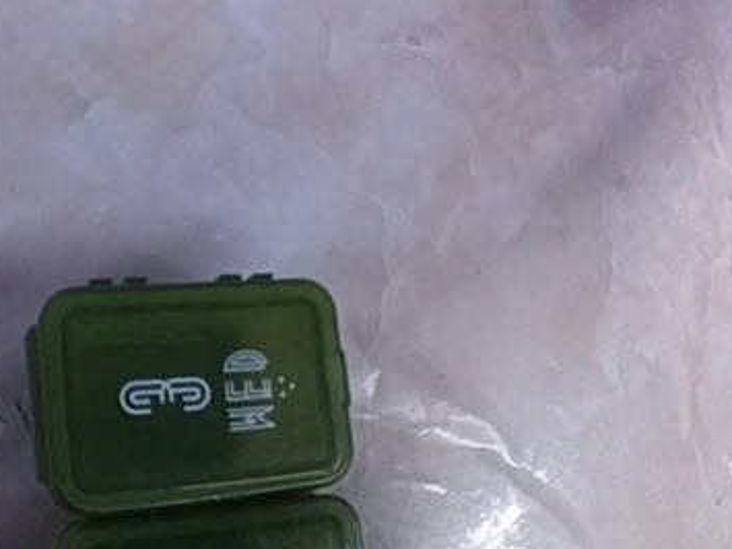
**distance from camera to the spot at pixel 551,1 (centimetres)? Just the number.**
18

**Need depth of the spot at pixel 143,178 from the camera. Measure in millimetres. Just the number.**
119

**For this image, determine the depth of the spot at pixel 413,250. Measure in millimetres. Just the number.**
138

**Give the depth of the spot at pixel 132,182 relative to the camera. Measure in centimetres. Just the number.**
12

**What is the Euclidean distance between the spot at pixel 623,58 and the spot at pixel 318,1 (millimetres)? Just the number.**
89

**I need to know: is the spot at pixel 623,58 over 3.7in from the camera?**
Yes.

